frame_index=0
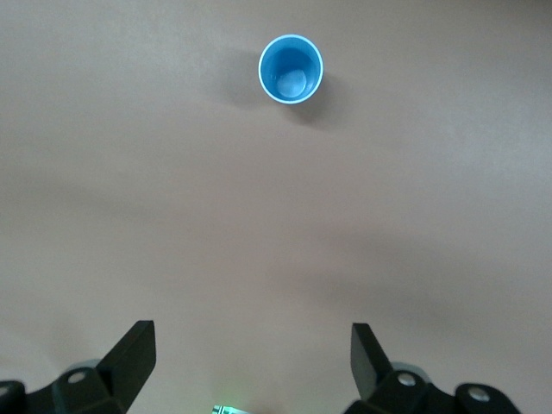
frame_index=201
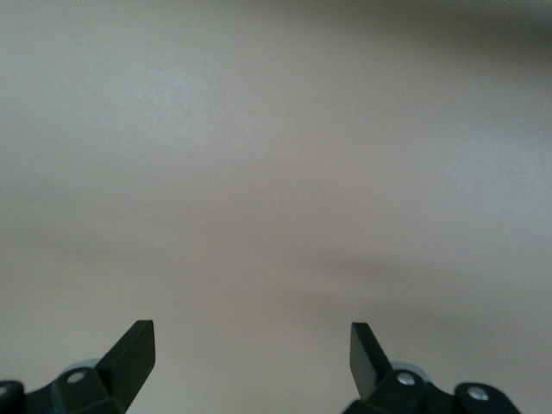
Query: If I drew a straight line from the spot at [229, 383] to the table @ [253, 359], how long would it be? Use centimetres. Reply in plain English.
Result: Taking depth into account, the spot at [229, 383] and the table @ [253, 359] are 6.2 cm apart.
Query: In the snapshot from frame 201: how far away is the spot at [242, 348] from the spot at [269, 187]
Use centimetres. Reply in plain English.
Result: The actual distance between the spot at [269, 187] and the spot at [242, 348] is close to 28.2 cm.
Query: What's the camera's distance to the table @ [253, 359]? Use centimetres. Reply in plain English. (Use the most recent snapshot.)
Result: Along the camera's viewing axis, the table @ [253, 359] is 57.4 cm out.
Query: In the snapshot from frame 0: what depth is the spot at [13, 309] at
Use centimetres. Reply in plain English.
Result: Judging by eye, the spot at [13, 309] is 60.7 cm from the camera.
